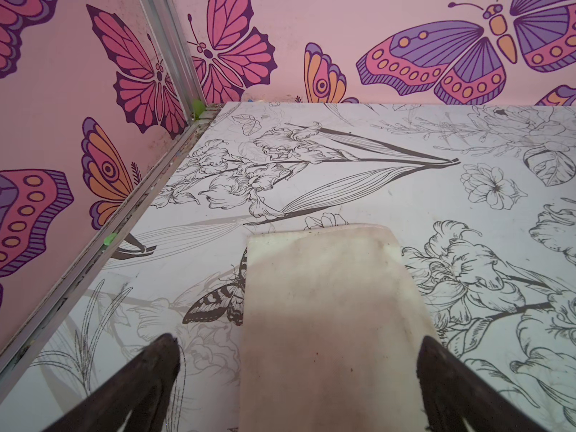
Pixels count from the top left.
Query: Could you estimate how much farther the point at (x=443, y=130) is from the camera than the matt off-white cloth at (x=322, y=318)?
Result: ~0.139 m.
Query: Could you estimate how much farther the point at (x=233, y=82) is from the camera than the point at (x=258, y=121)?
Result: ~0.063 m.
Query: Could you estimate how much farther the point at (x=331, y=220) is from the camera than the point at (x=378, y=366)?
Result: ~0.089 m.
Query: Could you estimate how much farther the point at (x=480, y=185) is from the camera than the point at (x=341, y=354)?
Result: ~0.089 m.
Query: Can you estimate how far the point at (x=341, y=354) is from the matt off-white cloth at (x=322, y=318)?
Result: ~0.024 m.
